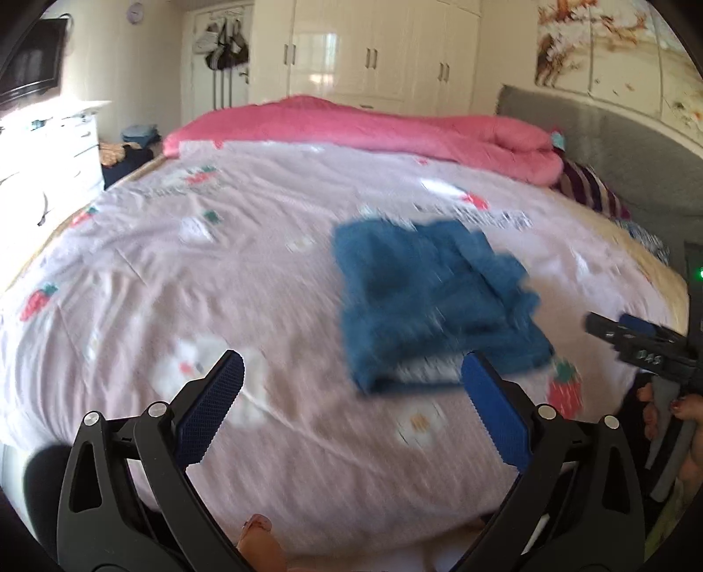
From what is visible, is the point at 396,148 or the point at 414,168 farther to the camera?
the point at 396,148

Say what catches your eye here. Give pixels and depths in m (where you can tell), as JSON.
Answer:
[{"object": "pink sheet", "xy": [219, 273], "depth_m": 0.255}, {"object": "white dresser", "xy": [52, 154]}, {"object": "striped pillow", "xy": [589, 188]}]

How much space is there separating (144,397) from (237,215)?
0.282 meters

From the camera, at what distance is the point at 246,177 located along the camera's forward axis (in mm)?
489

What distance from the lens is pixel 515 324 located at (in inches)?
7.14

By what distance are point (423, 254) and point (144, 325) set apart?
0.256 metres

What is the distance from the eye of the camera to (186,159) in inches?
25.09

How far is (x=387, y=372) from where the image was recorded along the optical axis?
0.520ft

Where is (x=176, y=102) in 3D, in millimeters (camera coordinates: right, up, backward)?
(-2040, 2090, -2150)

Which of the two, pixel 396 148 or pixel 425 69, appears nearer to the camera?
pixel 396 148

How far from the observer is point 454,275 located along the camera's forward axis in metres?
0.198

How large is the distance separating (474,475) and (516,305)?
139 mm

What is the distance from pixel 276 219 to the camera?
0.360 meters

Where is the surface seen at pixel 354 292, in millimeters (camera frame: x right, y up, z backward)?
(3, -8, -200)

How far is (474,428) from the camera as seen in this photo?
156 millimetres

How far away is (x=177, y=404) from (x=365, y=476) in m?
0.123

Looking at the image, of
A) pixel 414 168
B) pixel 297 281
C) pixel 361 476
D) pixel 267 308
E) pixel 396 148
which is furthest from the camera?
pixel 396 148

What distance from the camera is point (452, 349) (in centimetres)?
15.4
